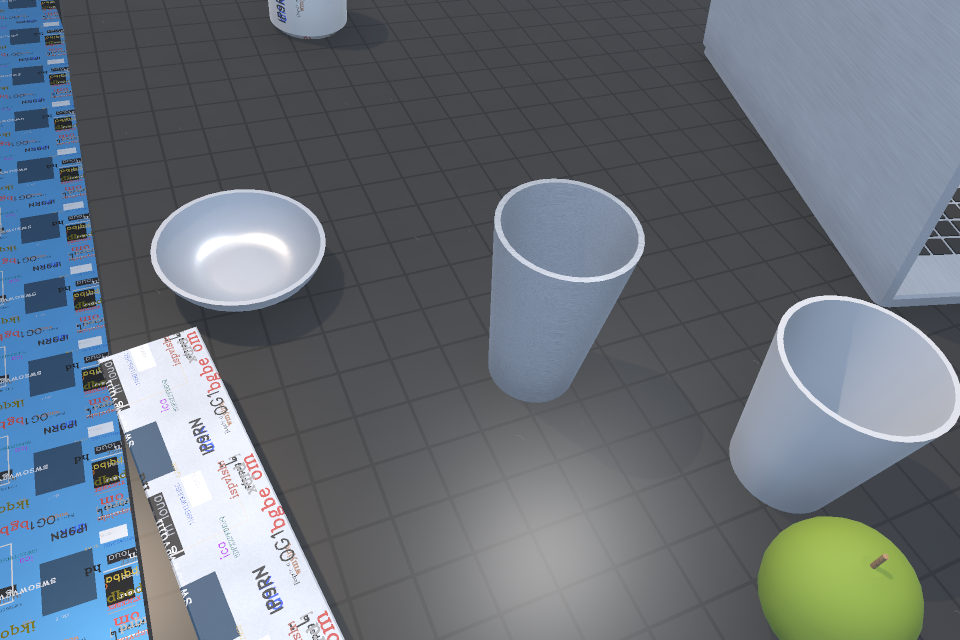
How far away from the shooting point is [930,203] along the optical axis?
16.96 inches

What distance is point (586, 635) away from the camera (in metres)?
0.334

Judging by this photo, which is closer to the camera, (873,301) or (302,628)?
(302,628)

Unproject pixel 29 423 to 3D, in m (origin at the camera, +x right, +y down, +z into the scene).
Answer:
(-0.848, 0.195, 1.367)

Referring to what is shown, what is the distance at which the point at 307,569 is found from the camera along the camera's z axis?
30.2cm

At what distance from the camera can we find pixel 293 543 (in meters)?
0.308

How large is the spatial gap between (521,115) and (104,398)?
1166 millimetres

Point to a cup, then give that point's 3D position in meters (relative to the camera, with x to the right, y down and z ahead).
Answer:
(545, 303), at (0.031, -0.008, 0.341)

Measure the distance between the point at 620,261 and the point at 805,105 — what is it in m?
0.280

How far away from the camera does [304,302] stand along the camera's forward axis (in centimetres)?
44.5

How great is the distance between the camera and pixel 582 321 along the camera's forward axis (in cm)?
35.3

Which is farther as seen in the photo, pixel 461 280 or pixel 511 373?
pixel 461 280

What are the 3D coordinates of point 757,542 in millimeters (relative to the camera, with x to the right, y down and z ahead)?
(143, 115, 375)

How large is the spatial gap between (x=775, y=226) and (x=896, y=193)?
9.7 centimetres

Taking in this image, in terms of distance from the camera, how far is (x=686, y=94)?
65.8 cm

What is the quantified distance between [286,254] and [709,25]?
0.471 metres

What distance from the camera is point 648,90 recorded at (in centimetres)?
65.5

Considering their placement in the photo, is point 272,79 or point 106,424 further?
point 106,424

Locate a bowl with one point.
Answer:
(238,249)
